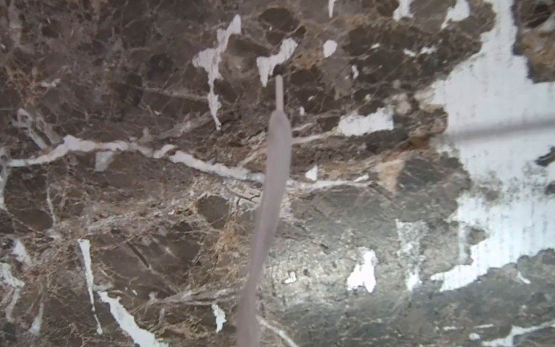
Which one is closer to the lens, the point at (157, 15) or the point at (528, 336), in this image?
point at (157, 15)
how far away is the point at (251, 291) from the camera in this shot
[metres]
0.178
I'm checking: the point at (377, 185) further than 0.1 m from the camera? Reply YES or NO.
YES
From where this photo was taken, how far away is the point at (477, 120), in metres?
0.156
